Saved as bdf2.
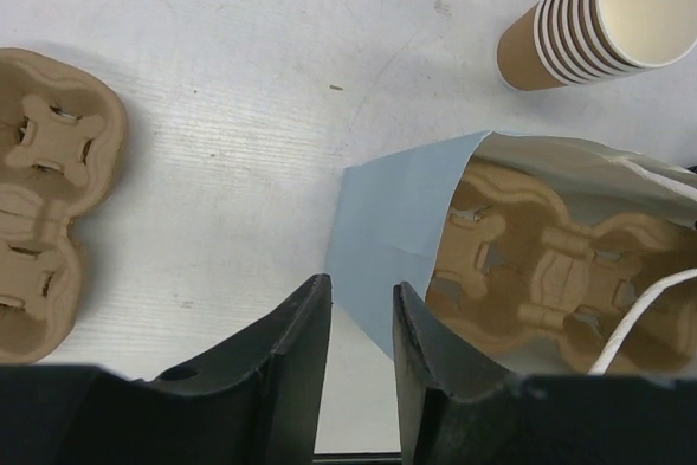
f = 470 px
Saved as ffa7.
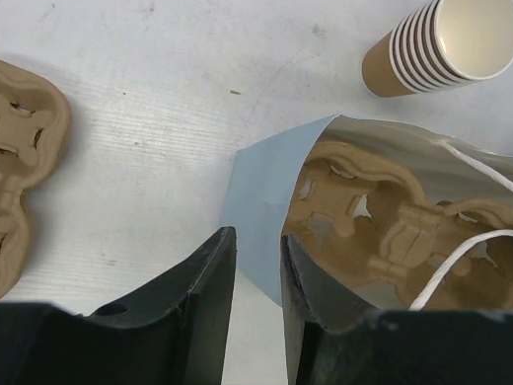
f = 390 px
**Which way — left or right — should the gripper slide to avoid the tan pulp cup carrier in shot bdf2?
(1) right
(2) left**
(1)

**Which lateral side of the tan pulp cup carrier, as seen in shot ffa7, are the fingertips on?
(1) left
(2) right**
(2)

